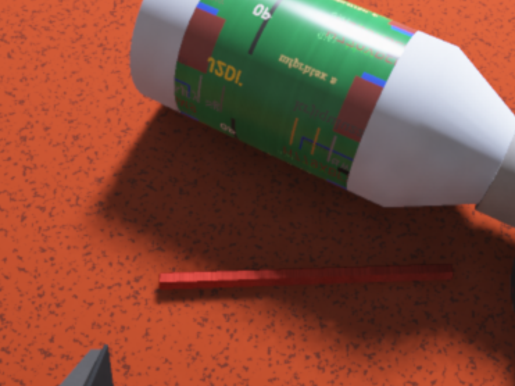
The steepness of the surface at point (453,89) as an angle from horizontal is 28 degrees.
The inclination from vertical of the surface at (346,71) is 63 degrees.
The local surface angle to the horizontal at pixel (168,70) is 72 degrees.
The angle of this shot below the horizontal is 58 degrees.
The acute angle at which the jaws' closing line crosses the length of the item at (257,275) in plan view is 5 degrees.
